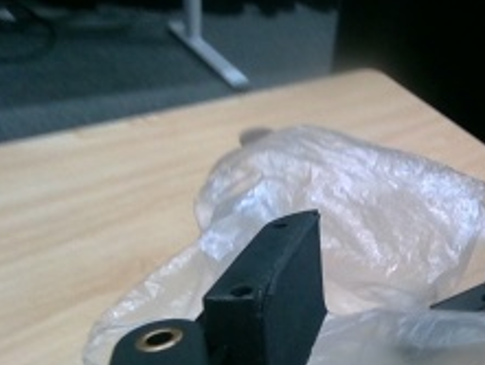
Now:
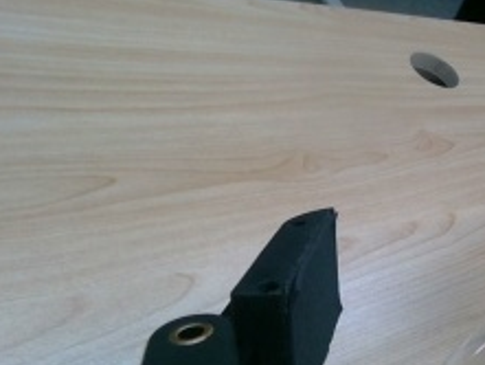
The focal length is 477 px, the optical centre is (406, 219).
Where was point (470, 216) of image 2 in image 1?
hidden
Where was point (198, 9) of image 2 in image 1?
[29, 159]
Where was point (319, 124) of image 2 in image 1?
[153, 228]
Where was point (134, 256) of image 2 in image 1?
out of view
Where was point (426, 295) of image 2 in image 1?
hidden
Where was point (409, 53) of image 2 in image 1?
[238, 134]
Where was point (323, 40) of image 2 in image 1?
[153, 149]
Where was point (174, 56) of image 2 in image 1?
[10, 210]
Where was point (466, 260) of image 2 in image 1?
hidden
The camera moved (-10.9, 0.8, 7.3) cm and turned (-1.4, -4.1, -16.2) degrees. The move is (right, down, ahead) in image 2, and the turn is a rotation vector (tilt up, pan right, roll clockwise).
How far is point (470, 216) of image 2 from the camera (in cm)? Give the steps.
In image 1: hidden, so can't triangulate
Estimated depth ≈ 32.8 cm
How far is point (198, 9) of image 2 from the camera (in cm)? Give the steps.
In image 1: (29, 159)
Lens distortion: too large to triangulate
Estimated depth ≈ 34.0 cm
